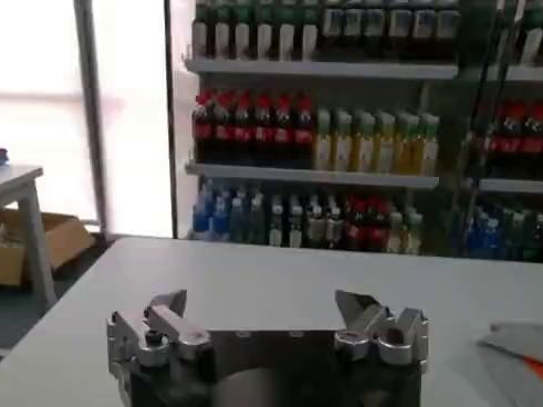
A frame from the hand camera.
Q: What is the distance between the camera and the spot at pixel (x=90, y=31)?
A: Roughly 68.5 in.
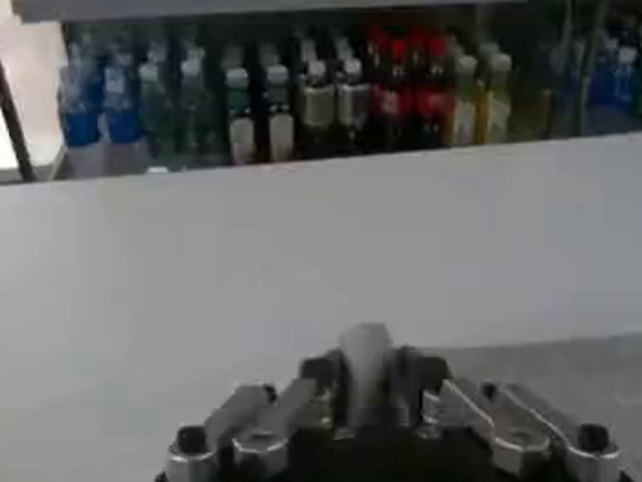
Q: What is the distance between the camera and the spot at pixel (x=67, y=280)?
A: Roughly 10.8 in.
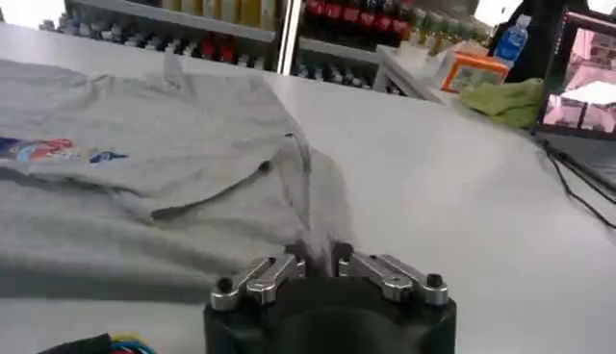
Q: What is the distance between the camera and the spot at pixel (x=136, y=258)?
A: Roughly 8.3 in.
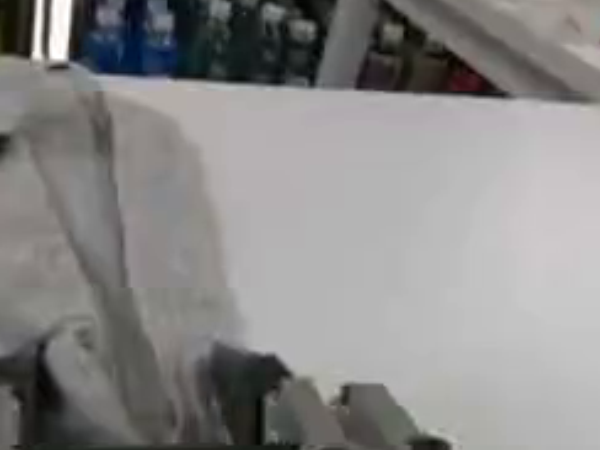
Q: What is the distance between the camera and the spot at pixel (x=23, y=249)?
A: Roughly 9.8 in.
